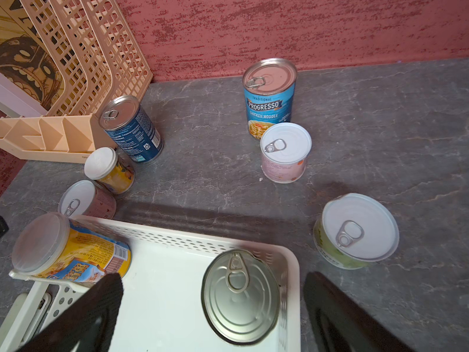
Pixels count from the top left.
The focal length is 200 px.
In the pointing direction, the distance still to close between the jaws and the dark tomato can seen at <240, 296> is 2 in.
To bring the tool in line with the slim yellow-labelled can seen at <75, 247>, nudge it left.
In the gripper's frame, the dark tomato can seen at <240, 296> sits relative to its pointing line, up or down, at 4 in down.
I need to move sideways to line up with the dark tomato can seen at <240, 296>, and the move is 1 in to the right.
